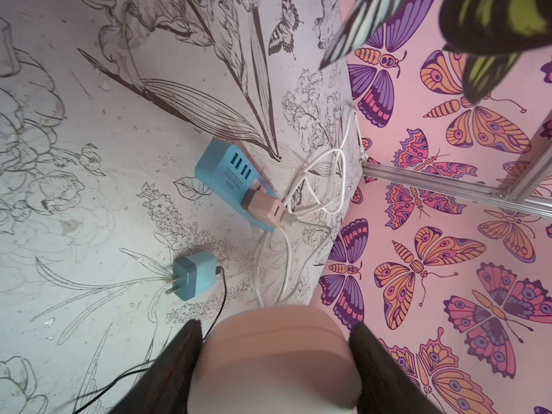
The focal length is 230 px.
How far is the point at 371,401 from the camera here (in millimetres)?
77

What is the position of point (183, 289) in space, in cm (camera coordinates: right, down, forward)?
(-10.4, 8.6, 26.3)

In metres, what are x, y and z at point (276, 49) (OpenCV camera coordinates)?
(0.001, -0.202, 0.314)

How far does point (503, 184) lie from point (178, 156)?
0.83 metres

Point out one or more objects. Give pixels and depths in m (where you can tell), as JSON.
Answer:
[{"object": "blue two-pronged adapter", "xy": [194, 274], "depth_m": 0.264}, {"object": "blue power strip", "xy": [232, 171], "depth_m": 0.264}, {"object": "thin black cable", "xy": [223, 297]}, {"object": "beige adapter", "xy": [268, 210], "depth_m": 0.271}, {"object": "white cable", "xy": [344, 173]}]

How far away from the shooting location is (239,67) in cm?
27.3

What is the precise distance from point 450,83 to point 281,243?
1.560 feet

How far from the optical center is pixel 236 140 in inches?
11.81

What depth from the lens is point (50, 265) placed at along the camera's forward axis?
179 millimetres

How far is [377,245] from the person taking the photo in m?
0.73

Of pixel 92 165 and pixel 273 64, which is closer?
pixel 92 165

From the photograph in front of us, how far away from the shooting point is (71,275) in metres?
0.19

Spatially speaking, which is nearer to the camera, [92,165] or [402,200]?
[92,165]

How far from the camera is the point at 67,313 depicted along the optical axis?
0.646 feet

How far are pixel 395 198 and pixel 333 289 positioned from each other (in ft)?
1.14

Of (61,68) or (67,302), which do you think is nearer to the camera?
(61,68)

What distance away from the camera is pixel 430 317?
0.60 m

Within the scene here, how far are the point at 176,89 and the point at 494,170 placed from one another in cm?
78.4
